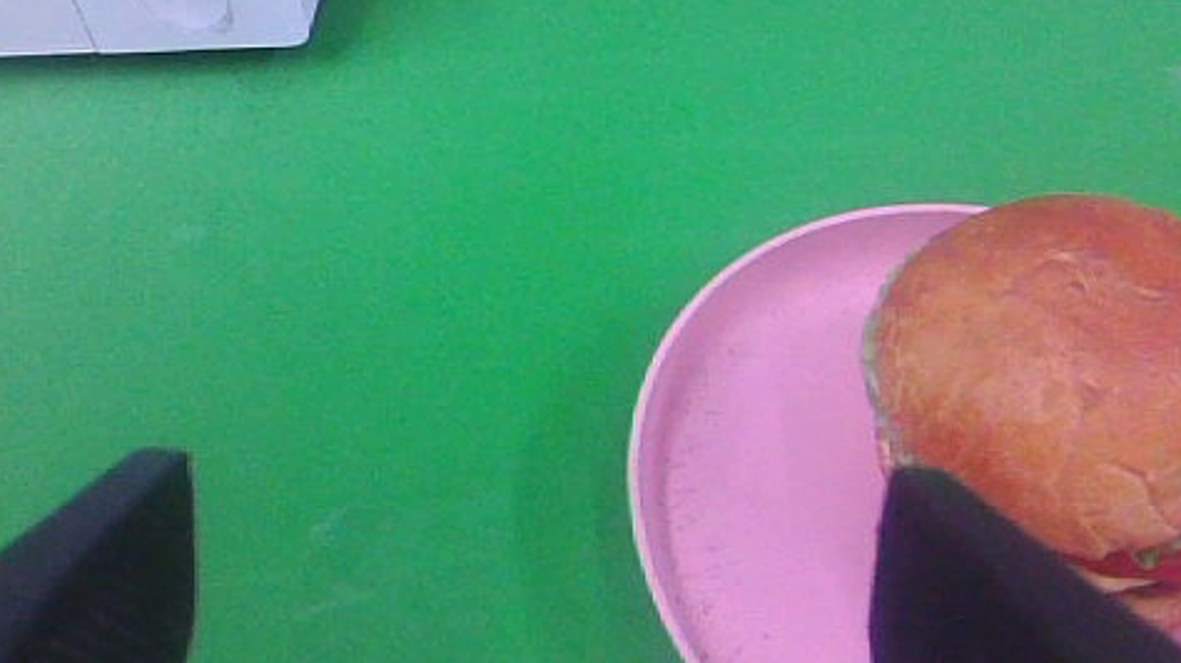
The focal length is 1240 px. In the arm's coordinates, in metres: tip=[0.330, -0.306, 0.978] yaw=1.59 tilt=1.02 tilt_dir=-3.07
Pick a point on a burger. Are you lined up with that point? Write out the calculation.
Burger: pixel (1082, 380)
Going straight down, the gripper lands: below the picture
Error right in the picture: about 0.117 m
Error up in the picture: about 0.099 m
Picture right, in the arm's axes = (cos(yaw), sin(yaw)) = (cos(1.59), sin(1.59)) = (-0.019, 1.000)
Picture up, in the arm's axes = (-sin(yaw), cos(yaw)) = (-1.000, -0.019)
Move = error right * picture right + error up * picture up = 0.117 * (-0.019, 1.000) + 0.099 * (-1.000, -0.019) = (-0.101, 0.115) m
Target = tip + move = (0.330, -0.306) + (-0.101, 0.115) = (0.229, -0.191) m
Length of the move = sqrt((-0.101)^2 + 0.115^2) = 0.153 m
Lined up (within 0.02 m)? 0.153 >= 0.02, so no
